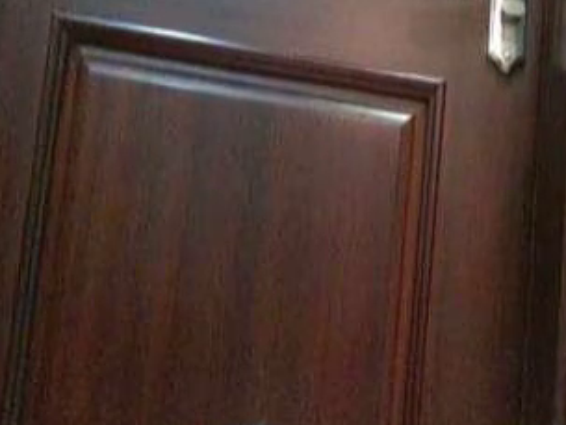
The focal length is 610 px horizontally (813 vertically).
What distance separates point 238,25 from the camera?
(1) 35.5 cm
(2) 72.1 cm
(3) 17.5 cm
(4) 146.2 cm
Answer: (2)
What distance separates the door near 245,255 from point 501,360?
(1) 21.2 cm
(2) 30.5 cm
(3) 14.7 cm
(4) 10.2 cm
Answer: (2)
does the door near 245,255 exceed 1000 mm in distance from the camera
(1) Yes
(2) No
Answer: (2)
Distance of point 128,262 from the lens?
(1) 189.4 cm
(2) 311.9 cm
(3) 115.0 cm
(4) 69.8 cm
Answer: (4)
